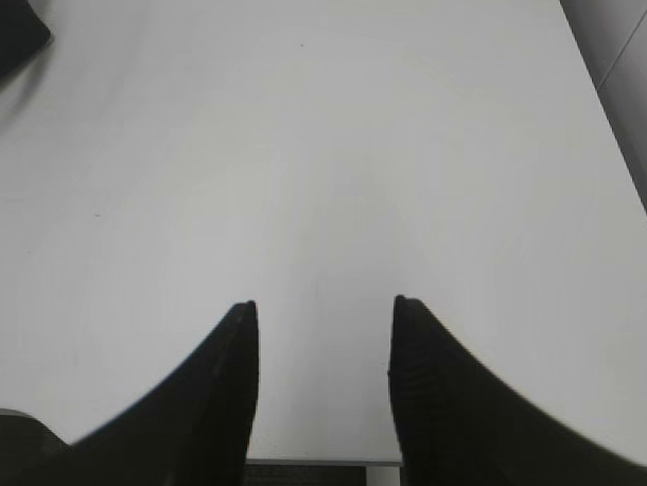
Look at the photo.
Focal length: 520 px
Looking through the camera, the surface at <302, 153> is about 43.8 cm away.
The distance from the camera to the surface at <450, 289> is 37.6 cm.
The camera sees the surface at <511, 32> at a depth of 54.0 cm.
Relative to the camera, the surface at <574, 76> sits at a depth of 50.7 cm.
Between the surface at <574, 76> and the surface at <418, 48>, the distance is 15.4 cm.
